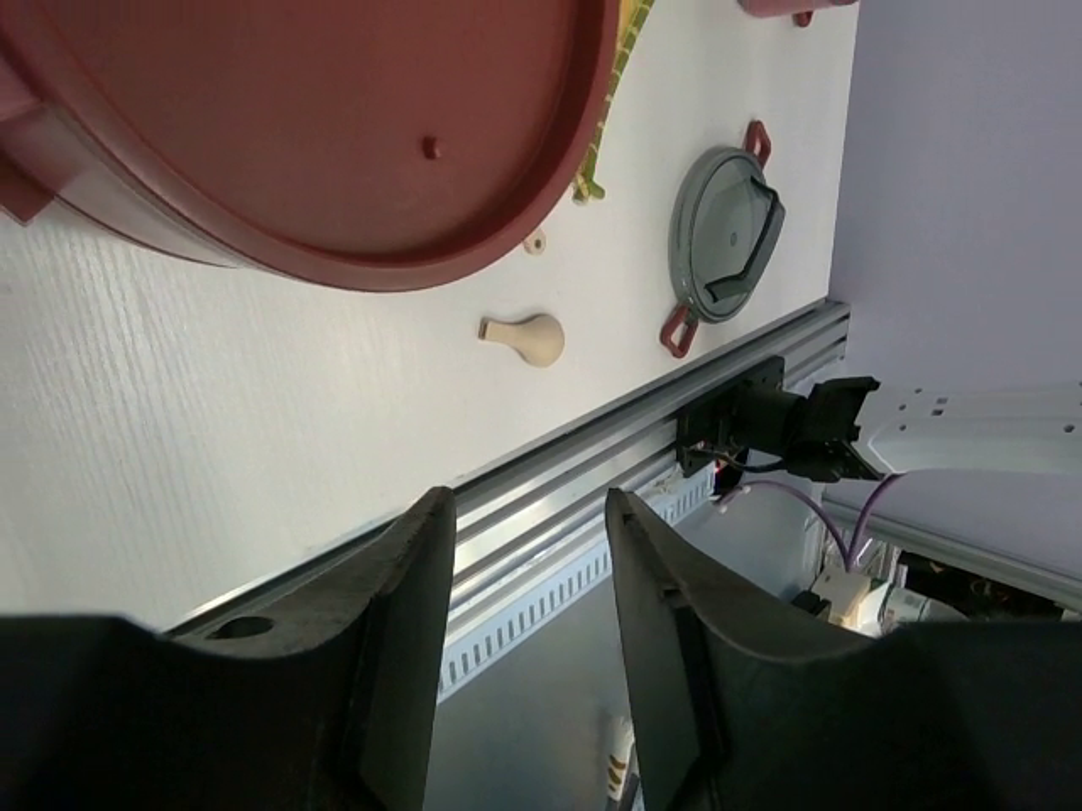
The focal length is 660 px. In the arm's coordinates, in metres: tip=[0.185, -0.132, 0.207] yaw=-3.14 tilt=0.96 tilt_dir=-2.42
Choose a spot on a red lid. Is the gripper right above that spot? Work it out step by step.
Red lid: pixel (362, 144)
Going straight down, the gripper lands at: (195, 360)
Error right in the image ≈ -0.016 m (measured parallel to the ground, though from here the point appears right of the landing spot)
Error up in the image ≈ 0.076 m
Image right, in the arm's axes = (cos(yaw), sin(yaw)) = (cos(-3.14), sin(-3.14)) = (-1.000, -0.002)
Image up, in the arm's axes = (-sin(yaw), cos(yaw)) = (0.002, -1.000)
Move = error right * image right + error up * image up = -0.016 * (-1.000, -0.002) + 0.076 * (0.002, -1.000) = (0.016, -0.076) m
Target = tip + move = (0.185, -0.132) + (0.016, -0.076) = (0.201, -0.208) m
Length of the move = sqrt(0.016^2 + (-0.076)^2) = 0.078 m
Lined up (within 0.02 m)? 0.078 >= 0.02, so no
